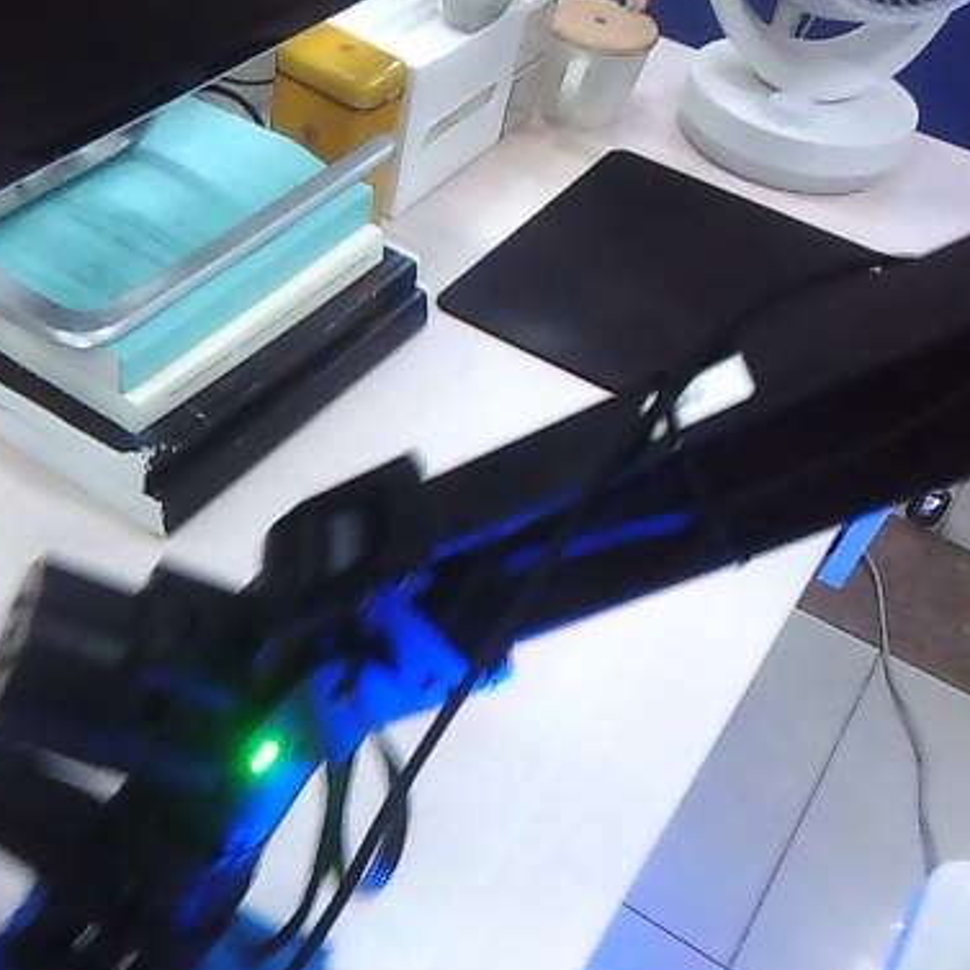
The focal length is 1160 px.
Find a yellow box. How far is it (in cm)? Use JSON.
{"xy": [340, 88], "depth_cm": 81.4}
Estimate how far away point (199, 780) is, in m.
0.37
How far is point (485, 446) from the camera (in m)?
0.77
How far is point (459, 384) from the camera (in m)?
0.81
